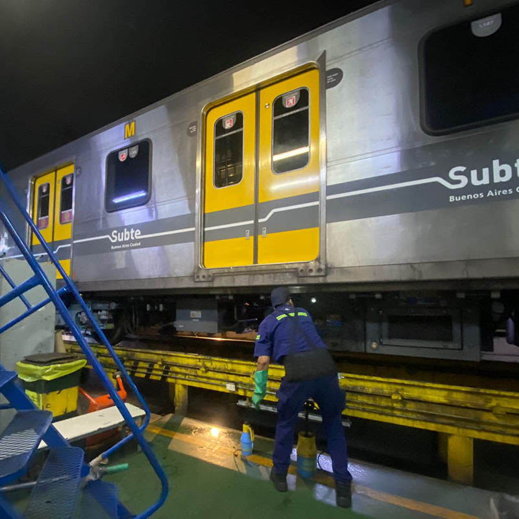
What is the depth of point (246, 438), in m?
3.21
